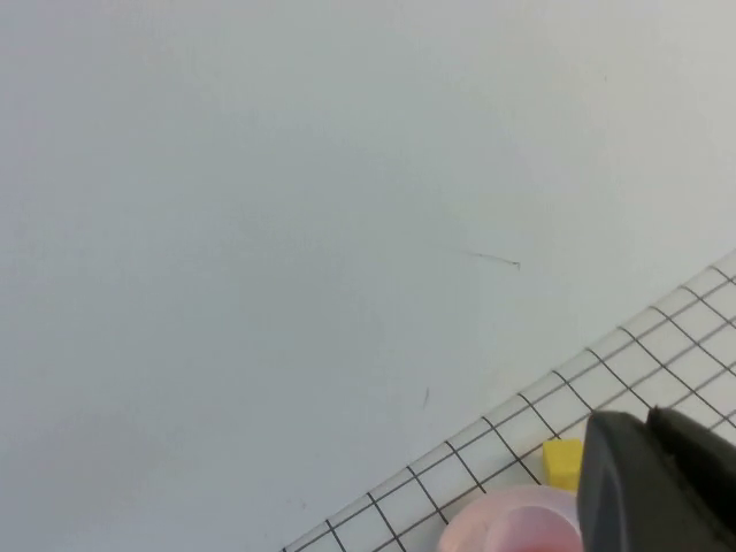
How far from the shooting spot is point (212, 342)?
19.68 inches

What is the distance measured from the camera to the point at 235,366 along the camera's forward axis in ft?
1.708

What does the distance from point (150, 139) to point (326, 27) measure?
0.400ft

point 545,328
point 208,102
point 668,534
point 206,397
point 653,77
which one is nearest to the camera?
point 668,534

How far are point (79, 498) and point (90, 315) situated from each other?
160 mm

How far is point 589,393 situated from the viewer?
29.60 inches

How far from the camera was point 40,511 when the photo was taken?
50.1cm

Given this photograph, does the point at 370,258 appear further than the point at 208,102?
Yes

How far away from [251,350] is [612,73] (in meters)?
0.359

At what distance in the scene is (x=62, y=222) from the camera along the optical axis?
0.398 meters

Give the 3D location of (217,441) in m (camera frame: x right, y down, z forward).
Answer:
(-0.121, 0.125, 0.556)

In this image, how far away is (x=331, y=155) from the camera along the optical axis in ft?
1.530

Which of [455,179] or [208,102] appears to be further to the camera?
[455,179]

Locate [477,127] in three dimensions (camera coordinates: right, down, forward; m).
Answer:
(0.079, -0.116, 0.520)

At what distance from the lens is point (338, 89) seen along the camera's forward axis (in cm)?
44.2

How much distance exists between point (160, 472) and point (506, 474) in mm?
342

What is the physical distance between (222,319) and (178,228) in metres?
0.083

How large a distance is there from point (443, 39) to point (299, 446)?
14.09 inches

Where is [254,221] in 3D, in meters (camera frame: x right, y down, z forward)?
(-0.077, -0.041, 0.463)

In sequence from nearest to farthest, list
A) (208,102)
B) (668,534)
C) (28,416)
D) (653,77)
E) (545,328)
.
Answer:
(668,534), (208,102), (28,416), (653,77), (545,328)

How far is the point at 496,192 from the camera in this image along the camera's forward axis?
1.870ft

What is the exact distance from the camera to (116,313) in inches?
17.61

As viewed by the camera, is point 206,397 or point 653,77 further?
point 653,77
